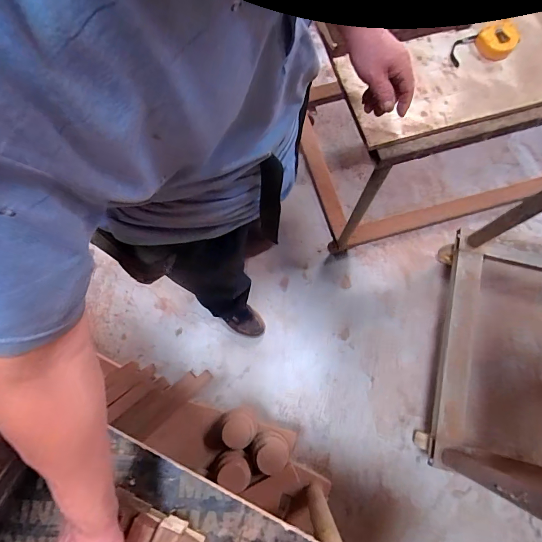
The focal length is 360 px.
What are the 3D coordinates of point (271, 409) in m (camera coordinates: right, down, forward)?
(0.002, 0.480, 1.235)

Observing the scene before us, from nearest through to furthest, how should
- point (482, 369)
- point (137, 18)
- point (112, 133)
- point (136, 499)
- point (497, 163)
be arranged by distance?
1. point (137, 18)
2. point (112, 133)
3. point (136, 499)
4. point (482, 369)
5. point (497, 163)

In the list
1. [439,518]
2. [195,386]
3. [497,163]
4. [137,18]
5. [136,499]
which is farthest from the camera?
[497,163]

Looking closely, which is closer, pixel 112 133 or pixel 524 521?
pixel 112 133

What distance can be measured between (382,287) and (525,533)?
34.28 inches

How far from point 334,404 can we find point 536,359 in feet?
2.339

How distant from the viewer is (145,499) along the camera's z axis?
529mm

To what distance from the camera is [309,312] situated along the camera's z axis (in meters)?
1.323

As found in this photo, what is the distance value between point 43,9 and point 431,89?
714mm

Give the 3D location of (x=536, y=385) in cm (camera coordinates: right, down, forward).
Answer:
(89.9, 38.6, 120.7)

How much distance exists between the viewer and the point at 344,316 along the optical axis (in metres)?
1.302

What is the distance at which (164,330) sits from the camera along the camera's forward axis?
1285 millimetres

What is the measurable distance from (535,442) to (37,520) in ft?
4.394

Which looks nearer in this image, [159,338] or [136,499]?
[136,499]

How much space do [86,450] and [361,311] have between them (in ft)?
3.539

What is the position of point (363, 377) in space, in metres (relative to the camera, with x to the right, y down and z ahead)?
(0.321, 0.372, 1.245)

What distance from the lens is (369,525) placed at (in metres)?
1.114

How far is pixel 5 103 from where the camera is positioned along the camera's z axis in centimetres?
16.6

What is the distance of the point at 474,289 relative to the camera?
111.6 cm

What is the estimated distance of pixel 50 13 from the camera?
0.158 m

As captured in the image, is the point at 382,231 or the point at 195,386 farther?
the point at 382,231

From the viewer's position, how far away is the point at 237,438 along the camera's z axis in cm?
93.2

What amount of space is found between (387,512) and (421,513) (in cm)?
11.1
